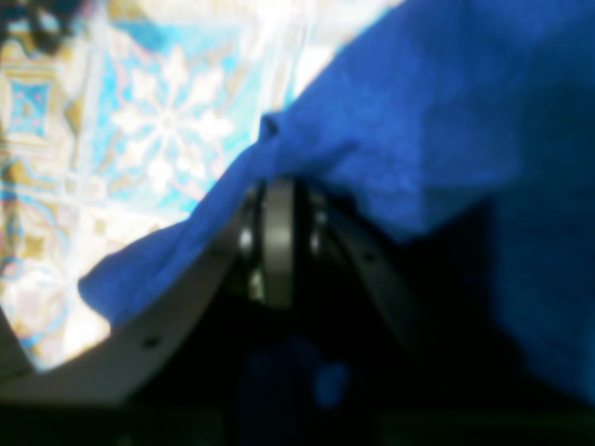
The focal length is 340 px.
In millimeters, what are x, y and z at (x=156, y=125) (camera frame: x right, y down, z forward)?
(-64, -44, 152)

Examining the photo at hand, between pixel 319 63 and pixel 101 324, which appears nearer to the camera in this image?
pixel 319 63

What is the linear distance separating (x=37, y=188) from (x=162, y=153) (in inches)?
3.21

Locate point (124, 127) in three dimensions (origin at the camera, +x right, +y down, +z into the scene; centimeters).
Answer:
(-8.1, -4.5, 15.7)

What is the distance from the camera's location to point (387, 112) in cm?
10.9

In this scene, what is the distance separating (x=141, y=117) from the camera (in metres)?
0.154

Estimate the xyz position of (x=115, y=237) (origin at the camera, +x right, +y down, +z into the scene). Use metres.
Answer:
(-0.089, 0.007, 0.164)

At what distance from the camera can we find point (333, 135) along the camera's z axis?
11.3cm

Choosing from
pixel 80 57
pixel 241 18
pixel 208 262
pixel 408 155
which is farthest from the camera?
pixel 80 57

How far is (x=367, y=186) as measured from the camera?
0.112m

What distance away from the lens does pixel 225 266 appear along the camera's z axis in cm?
8.0

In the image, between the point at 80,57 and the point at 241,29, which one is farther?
the point at 80,57

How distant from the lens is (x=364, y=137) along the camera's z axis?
11.1 centimetres

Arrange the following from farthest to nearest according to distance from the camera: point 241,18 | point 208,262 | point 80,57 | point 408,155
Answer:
point 80,57
point 241,18
point 408,155
point 208,262

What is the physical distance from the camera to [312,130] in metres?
0.114

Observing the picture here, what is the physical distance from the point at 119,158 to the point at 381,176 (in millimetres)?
123

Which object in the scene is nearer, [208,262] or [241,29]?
[208,262]

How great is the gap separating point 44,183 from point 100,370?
0.168 meters

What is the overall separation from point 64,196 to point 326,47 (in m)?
0.148

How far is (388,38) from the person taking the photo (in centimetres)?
10.7

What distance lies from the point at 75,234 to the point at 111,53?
3.56 inches

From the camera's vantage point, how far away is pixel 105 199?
0.164 metres

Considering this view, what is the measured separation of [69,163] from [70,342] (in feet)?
0.309
